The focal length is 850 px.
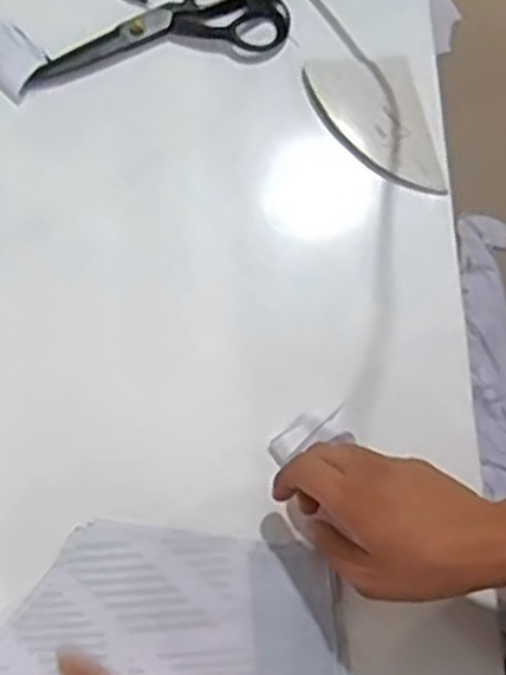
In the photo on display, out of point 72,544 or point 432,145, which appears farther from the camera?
point 432,145

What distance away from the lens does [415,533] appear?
478 millimetres

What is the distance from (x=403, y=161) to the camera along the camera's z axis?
668mm

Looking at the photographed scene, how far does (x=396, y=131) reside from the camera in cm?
67.4

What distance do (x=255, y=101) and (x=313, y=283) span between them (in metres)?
0.149

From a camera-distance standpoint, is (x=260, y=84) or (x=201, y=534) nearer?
(x=201, y=534)

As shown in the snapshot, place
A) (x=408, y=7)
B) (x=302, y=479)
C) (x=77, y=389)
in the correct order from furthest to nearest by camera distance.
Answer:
1. (x=408, y=7)
2. (x=77, y=389)
3. (x=302, y=479)

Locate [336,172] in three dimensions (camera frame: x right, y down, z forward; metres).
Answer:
(0.061, -0.121, 0.668)

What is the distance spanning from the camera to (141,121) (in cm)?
67.0

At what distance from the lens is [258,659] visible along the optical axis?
542 millimetres

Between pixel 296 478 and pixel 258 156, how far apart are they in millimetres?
264

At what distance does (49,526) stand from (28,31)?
1.310 ft

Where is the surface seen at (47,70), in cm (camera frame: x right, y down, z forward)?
(-15.9, -20.4, 68.1)

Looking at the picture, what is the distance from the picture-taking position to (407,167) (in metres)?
0.667

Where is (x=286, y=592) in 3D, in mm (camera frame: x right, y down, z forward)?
(23, 171, 558)

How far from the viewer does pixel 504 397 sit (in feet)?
4.846

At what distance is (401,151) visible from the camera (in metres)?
0.670

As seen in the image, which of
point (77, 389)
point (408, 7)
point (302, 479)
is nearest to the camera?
point (302, 479)

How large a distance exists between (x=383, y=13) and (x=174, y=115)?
7.05 inches

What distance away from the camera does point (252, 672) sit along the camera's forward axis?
0.538m

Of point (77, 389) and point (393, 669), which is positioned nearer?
point (393, 669)

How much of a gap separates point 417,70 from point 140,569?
0.429 metres

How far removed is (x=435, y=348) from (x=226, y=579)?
8.75 inches
